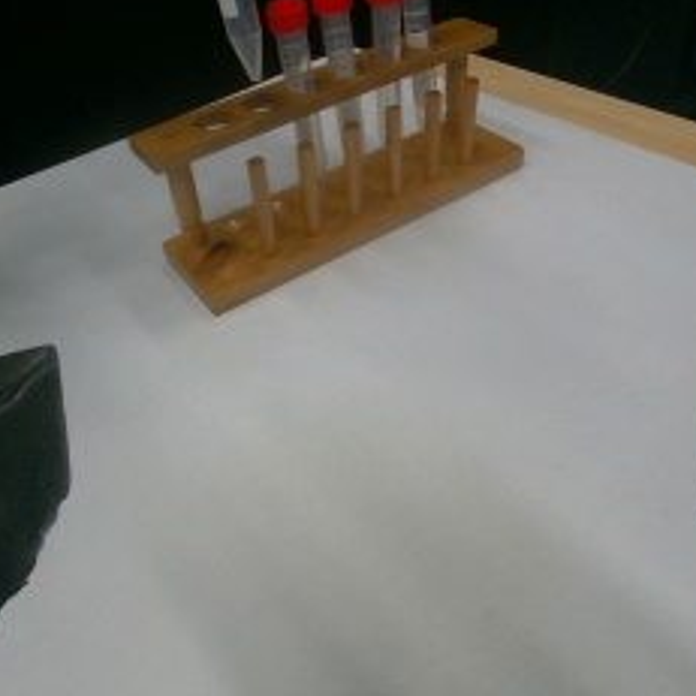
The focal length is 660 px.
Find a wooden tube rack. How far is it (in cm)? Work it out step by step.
Position in the image: (242, 251)
Endpoints: (179, 221), (473, 113)
Size in pixels = √((473 − 179)² + (221 − 113)²) = 313 px
True size ≈ 19.7 cm
Depth = focal length × true size / size in pixels = 660 × 19.7 / 313 = 41.5 cm
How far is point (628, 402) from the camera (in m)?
0.294
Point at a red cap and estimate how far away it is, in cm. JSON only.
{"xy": [284, 10], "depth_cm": 33.4}
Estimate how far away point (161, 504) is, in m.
0.278
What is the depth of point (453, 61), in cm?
41.9
